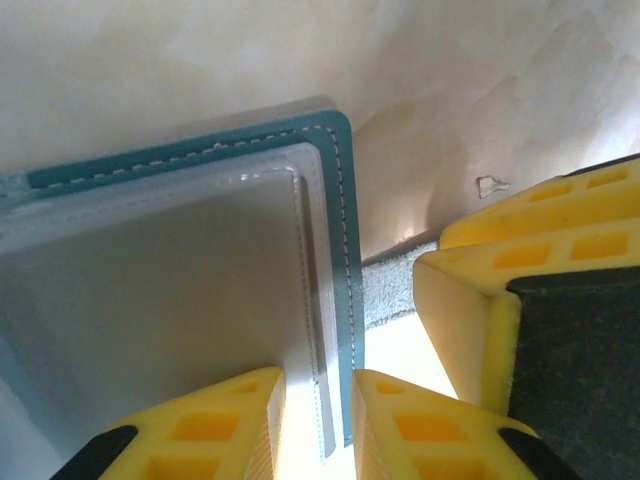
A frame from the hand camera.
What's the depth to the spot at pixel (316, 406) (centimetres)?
About 10.6 centimetres from the camera.
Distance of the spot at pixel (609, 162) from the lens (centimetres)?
It's roughly 9.8 centimetres from the lens.
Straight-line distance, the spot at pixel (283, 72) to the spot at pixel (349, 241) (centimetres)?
My estimate is 4.0 centimetres.
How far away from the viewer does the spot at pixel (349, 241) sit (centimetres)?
That's 9.3 centimetres.
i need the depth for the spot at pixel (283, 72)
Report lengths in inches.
Depth: 2.9 inches.
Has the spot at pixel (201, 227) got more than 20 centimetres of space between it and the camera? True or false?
False
